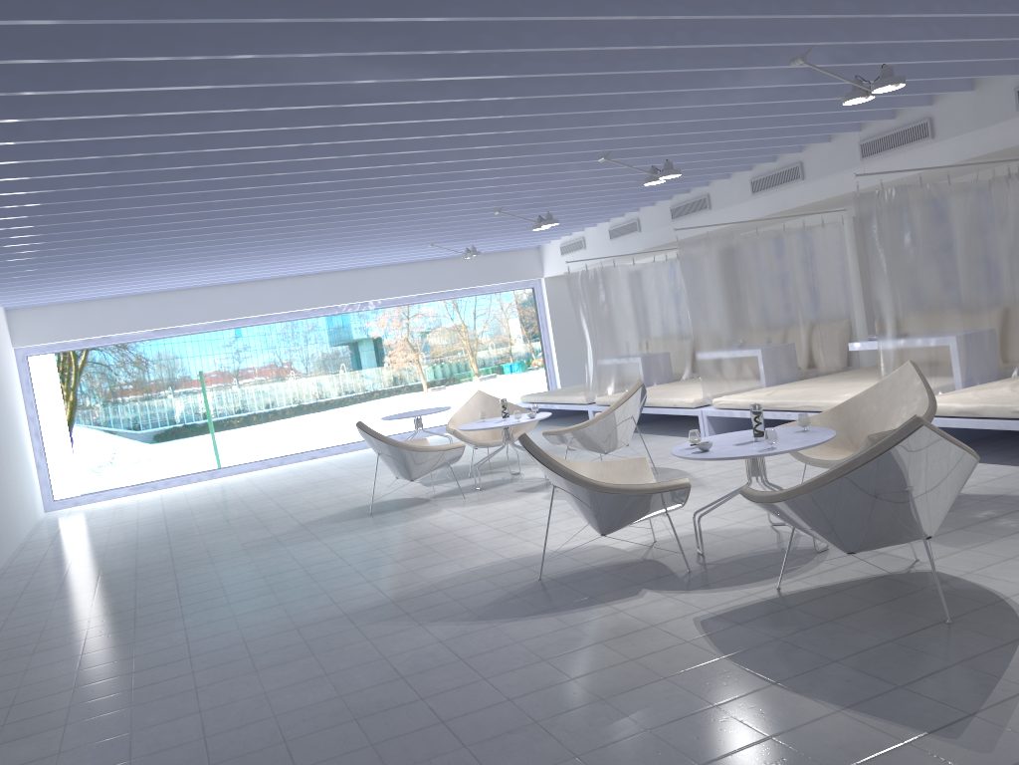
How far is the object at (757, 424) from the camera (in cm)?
452.4
